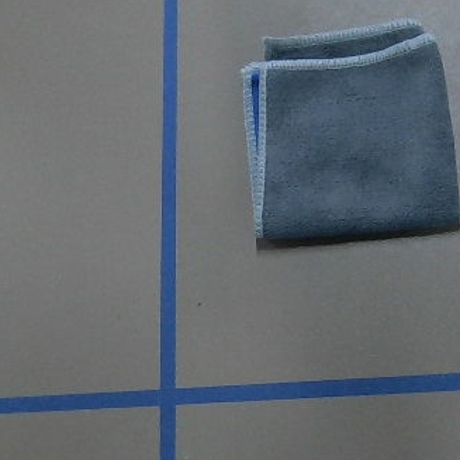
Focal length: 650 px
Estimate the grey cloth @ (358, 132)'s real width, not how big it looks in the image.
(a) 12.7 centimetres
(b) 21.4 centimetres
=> a
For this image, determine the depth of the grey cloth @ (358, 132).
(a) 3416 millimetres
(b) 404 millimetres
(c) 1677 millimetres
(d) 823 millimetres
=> b
